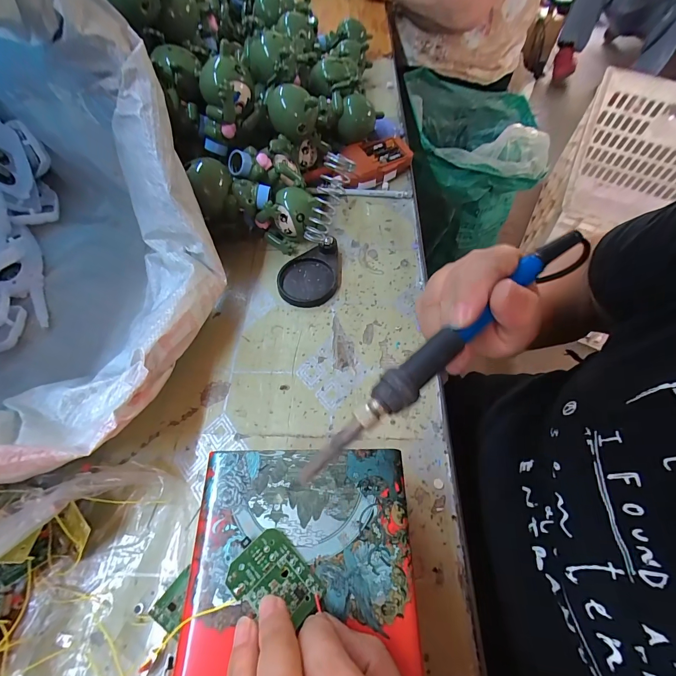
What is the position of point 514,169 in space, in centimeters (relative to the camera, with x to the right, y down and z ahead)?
(35.3, -33.7, 68.6)

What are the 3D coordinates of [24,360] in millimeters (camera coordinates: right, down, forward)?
(-312, 23, 342)

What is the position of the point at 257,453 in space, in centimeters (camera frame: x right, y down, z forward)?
(-4.9, 7.0, 20.8)

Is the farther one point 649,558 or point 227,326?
point 227,326

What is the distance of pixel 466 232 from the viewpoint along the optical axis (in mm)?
860

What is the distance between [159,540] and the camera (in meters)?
0.27

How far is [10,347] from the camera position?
34.6cm

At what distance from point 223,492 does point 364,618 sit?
0.319 ft

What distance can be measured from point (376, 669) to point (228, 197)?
395mm

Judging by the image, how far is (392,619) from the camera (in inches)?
6.62

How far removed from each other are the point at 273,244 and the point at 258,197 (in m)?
0.06

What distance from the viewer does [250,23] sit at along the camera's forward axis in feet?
1.33

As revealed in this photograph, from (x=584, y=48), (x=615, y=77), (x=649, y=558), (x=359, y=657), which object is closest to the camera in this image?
(x=359, y=657)

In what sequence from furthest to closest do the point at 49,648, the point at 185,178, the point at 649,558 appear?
the point at 185,178, the point at 49,648, the point at 649,558

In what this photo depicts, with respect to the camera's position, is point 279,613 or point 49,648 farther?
point 49,648

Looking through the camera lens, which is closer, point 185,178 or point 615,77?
point 185,178

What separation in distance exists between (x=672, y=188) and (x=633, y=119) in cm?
31.6

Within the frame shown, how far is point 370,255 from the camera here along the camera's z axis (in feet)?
1.36

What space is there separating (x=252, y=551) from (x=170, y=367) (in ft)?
0.63

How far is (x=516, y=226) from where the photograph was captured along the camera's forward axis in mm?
1362

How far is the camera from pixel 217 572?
17.9 cm

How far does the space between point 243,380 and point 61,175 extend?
42.3 cm

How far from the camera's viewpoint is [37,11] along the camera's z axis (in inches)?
9.09
